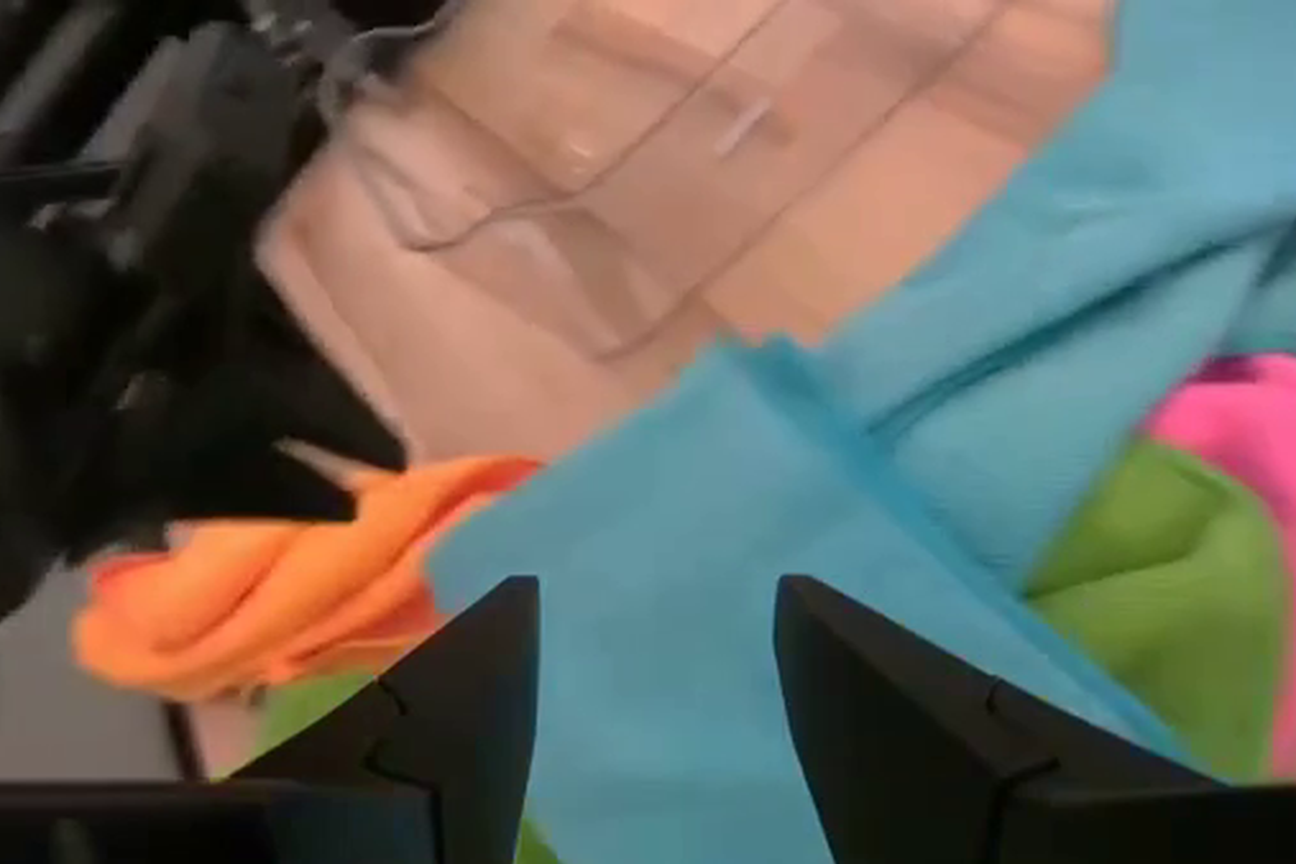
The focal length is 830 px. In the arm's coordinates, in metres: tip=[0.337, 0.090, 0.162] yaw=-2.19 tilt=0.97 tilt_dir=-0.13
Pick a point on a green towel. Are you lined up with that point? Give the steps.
Green towel: pixel (1156, 586)
Going straight down, the gripper lands at: (962, 746)
Gap right in the picture ≈ 0.056 m
Gap up in the picture ≈ 0.026 m
Picture right, in the arm's axes = (cos(yaw), sin(yaw)) = (cos(-2.19), sin(-2.19)) = (-0.580, -0.814)
Picture up, in the arm's axes = (-sin(yaw), cos(yaw)) = (0.814, -0.580)
Move = gap right · picture right + gap up · picture up = 0.056 · (-0.580, -0.814) + 0.026 · (0.814, -0.580) = (-0.011, -0.061) m
New position = tip + move = (0.337, 0.090) + (-0.011, -0.061) = (0.326, 0.029) m
Distance to move = √((-0.011)² + (-0.061)²) = 0.062 m
Lined up (within 0.02 m)? 0.062 ≥ 0.02, so no
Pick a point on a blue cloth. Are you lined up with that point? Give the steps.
Blue cloth: pixel (880, 463)
Going straight down, the gripper lands at: (962, 746)
Gap right in the picture ≈ 0.003 m
Gap up in the picture ≈ 0.066 m
Picture right, in the arm's axes = (cos(yaw), sin(yaw)) = (cos(-2.19), sin(-2.19)) = (-0.580, -0.814)
Picture up, in the arm's axes = (-sin(yaw), cos(yaw)) = (0.814, -0.580)
Move = gap right · picture right + gap up · picture up = 0.003 · (-0.580, -0.814) + 0.066 · (0.814, -0.580) = (0.052, -0.041) m
New position = tip + move = (0.337, 0.090) + (0.052, -0.041) = (0.389, 0.049) m
Distance to move = √(0.052² + (-0.041)²) = 0.066 m
Lined up (within 0.02 m)? 0.066 ≥ 0.02, so no
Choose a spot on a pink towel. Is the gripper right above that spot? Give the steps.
Pink towel: pixel (1271, 417)
Going straight down, the gripper lands at: (962, 746)
Gap right in the picture ≈ 0.089 m
Gap up in the picture ≈ 0.063 m
Picture right, in the arm's axes = (cos(yaw), sin(yaw)) = (cos(-2.19), sin(-2.19)) = (-0.580, -0.814)
Picture up, in the arm's axes = (-sin(yaw), cos(yaw)) = (0.814, -0.580)
Move = gap right · picture right + gap up · picture up = 0.089 · (-0.580, -0.814) + 0.063 · (0.814, -0.580) = (0.000, -0.109) m
New position = tip + move = (0.337, 0.090) + (0.000, -0.109) = (0.337, -0.019) m
Distance to move = √(0.000² + (-0.109)²) = 0.109 m
Lined up (within 0.02 m)? 0.109 ≥ 0.02, so no
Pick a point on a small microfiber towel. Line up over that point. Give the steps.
Small microfiber towel: pixel (277, 601)
Going straight down, the gripper lands at: (962, 746)
Gap right in the picture ≈ -0.270 m
Gap up in the picture ≈ 0.077 m
Picture right, in the arm's axes = (cos(yaw), sin(yaw)) = (cos(-2.19), sin(-2.19)) = (-0.580, -0.814)
Picture up, in the arm's axes = (-sin(yaw), cos(yaw)) = (0.814, -0.580)
Move = gap right · picture right + gap up · picture up = -0.270 · (-0.580, -0.814) + 0.077 · (0.814, -0.580) = (0.219, 0.175) m
New position = tip + move = (0.337, 0.090) + (0.219, 0.175) = (0.556, 0.265) m
Distance to move = √(0.219² + 0.175²) = 0.280 m
Lined up already (within 0.02 m)? 0.280 ≥ 0.02, so no
